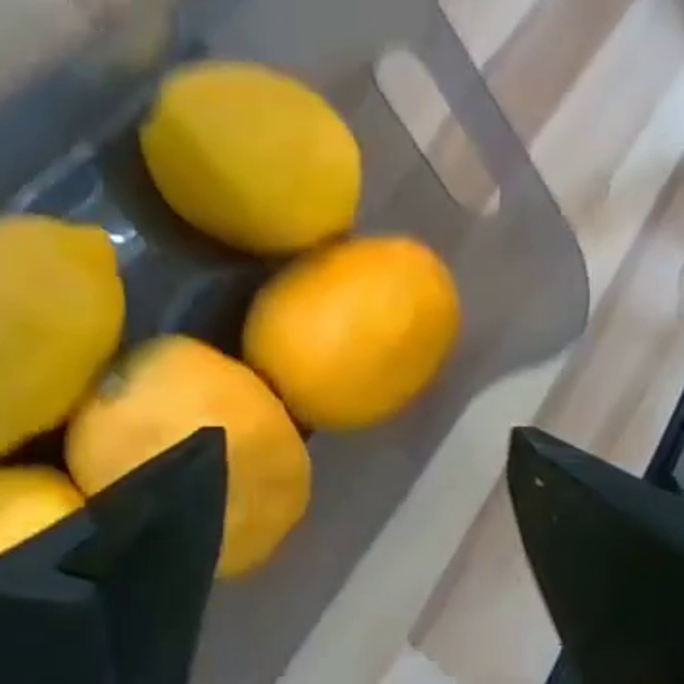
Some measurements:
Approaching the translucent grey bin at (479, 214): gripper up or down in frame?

up

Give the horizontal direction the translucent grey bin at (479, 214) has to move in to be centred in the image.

left

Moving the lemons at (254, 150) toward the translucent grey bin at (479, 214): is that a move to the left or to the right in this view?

right

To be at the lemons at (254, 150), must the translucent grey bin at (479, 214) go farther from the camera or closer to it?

closer

